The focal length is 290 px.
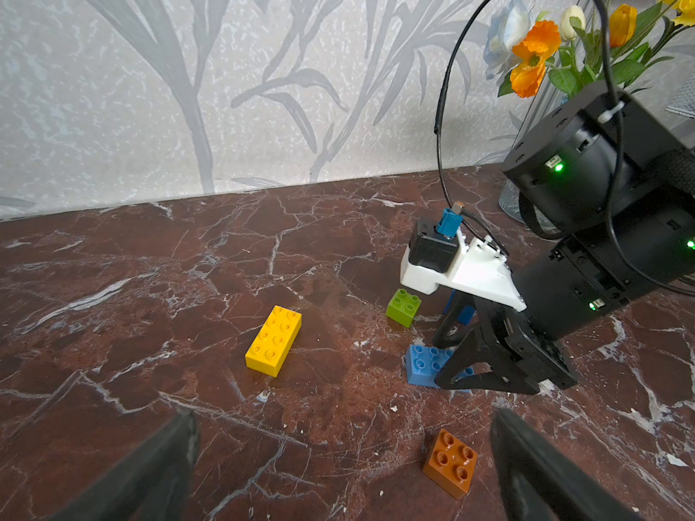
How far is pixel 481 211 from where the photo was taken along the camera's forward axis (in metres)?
0.586

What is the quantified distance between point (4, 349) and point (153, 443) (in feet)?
1.102

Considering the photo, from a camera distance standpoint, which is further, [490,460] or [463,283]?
[490,460]

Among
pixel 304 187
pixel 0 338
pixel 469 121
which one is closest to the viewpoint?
pixel 0 338

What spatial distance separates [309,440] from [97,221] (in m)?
0.420

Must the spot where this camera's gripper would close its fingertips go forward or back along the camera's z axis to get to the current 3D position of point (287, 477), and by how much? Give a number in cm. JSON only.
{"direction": "forward", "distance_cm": 13.4}

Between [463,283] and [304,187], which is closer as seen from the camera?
[463,283]

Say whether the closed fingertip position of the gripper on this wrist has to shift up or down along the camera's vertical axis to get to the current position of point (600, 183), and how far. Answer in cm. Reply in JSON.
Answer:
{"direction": "up", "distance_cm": 9.3}

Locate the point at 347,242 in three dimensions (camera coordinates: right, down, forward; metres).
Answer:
(0.000, -0.026, 0.456)

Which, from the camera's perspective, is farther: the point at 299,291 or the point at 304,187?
the point at 304,187

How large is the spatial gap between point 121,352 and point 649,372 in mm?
580

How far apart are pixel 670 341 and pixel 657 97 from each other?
1.642ft

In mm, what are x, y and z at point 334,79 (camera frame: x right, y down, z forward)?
(-24, -306, 525)

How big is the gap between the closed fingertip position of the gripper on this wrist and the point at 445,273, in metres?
0.156

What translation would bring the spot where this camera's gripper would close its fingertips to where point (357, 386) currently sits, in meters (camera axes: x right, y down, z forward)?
(0.010, 0.067, 0.195)

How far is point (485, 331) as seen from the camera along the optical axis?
0.224m

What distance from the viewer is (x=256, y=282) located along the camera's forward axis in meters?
0.372

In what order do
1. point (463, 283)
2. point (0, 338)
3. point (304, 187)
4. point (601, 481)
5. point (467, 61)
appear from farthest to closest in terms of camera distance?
point (467, 61) → point (304, 187) → point (0, 338) → point (601, 481) → point (463, 283)

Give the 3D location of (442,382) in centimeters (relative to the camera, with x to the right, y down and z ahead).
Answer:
(8.7, 10.5, 27.1)

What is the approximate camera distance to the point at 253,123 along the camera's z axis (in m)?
0.508

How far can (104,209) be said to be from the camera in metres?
0.440

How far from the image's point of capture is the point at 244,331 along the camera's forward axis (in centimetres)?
31.8

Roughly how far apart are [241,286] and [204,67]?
1.051 ft

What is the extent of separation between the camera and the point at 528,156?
18.5 centimetres

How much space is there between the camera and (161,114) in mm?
443

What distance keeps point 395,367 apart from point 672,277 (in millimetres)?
220

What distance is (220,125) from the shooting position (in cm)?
48.6
